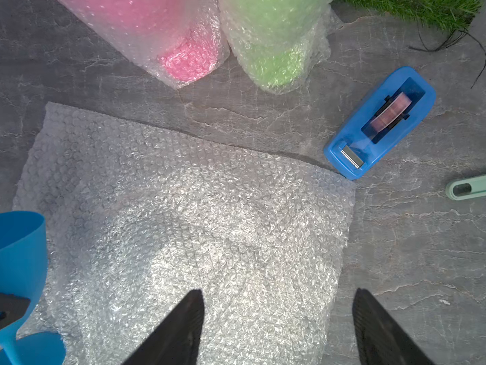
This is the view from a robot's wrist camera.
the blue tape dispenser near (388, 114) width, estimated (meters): 0.055
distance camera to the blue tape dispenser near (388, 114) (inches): 9.0
